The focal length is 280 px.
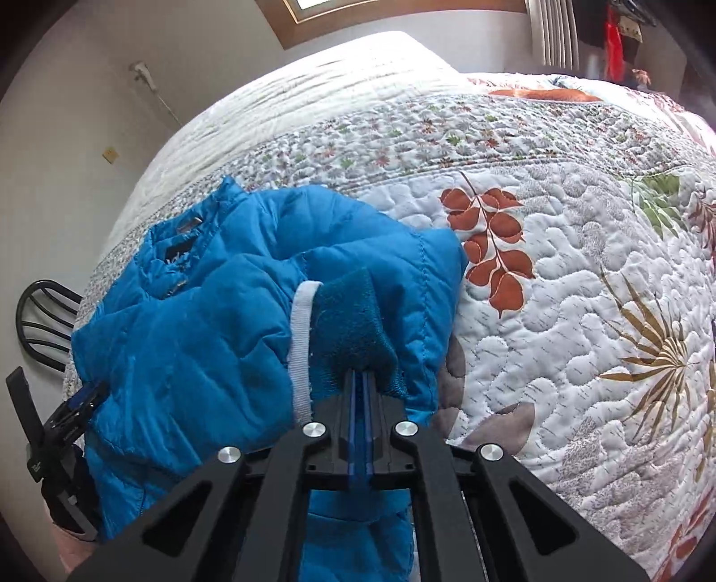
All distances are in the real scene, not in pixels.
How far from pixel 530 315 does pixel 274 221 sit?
189mm

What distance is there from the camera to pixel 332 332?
0.12 metres

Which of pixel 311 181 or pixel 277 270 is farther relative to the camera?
pixel 311 181

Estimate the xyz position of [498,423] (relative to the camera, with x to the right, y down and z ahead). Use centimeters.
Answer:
(7.1, 6.0, 11.6)

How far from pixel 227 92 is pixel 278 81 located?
1.10 m

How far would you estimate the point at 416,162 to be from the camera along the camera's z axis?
0.673 feet

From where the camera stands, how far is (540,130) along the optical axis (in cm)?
18.4

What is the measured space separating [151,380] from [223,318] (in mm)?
82

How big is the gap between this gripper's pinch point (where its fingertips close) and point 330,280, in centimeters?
5.1

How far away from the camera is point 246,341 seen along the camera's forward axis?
0.402ft

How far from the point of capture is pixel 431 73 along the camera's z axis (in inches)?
11.61

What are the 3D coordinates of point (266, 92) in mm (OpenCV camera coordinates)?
(-226, -524, 498)

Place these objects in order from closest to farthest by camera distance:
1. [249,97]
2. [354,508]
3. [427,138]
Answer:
1. [354,508]
2. [427,138]
3. [249,97]

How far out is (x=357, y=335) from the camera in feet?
0.37

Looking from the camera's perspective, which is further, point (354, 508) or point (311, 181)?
point (311, 181)

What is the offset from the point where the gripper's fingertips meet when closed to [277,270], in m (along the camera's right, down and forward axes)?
(-0.044, -0.055, 0.012)

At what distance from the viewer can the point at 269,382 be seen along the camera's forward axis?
114mm

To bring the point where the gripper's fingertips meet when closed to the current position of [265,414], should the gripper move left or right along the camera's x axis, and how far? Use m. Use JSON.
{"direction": "left", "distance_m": 0.042}

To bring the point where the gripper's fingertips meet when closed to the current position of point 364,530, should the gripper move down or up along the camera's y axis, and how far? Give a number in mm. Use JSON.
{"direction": "down", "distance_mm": 71}

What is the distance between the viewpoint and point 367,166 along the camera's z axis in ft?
0.72

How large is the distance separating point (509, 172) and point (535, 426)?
0.591 ft

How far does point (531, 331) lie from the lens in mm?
129

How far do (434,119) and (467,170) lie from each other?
0.287ft

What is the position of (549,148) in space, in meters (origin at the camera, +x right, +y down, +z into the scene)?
(0.172, -0.141, 0.171)

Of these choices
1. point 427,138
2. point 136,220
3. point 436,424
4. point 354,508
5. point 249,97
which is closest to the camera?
point 354,508

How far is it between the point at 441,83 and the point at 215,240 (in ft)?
1.14
